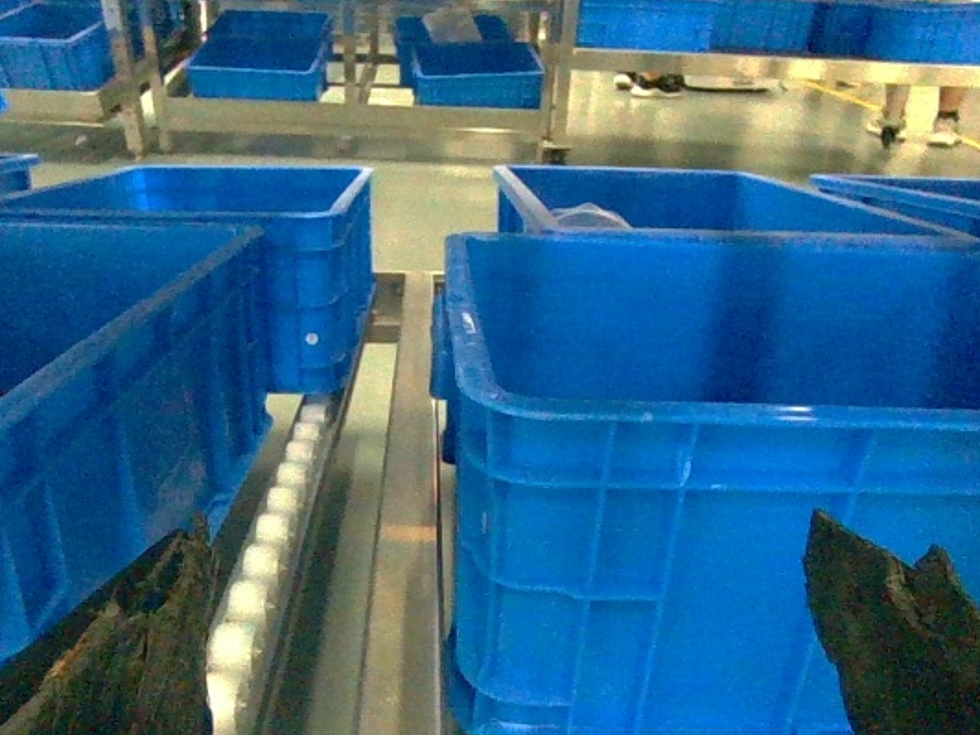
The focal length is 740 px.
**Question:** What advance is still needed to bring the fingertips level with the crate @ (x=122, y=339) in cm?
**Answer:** 22.3 cm

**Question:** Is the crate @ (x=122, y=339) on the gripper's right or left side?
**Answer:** Left

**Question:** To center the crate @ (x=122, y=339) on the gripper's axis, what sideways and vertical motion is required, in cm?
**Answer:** 15.4 cm left, 7.7 cm down

